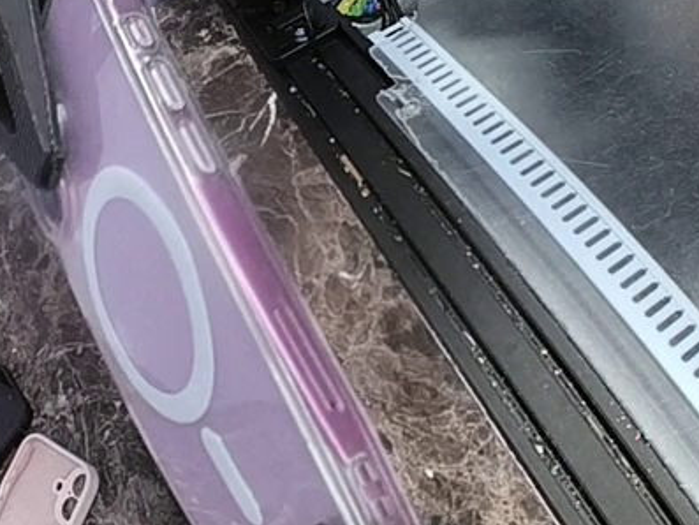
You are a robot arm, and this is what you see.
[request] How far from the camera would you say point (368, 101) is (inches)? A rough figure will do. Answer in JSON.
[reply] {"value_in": 17}
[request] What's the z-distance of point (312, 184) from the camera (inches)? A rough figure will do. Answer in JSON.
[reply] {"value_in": 16}
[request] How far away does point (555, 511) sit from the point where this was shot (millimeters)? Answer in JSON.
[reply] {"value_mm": 268}
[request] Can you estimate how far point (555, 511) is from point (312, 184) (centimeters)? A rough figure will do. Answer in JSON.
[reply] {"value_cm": 26}
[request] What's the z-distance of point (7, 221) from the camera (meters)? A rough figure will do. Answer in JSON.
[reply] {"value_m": 0.51}
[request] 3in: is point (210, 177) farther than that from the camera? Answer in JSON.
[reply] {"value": true}
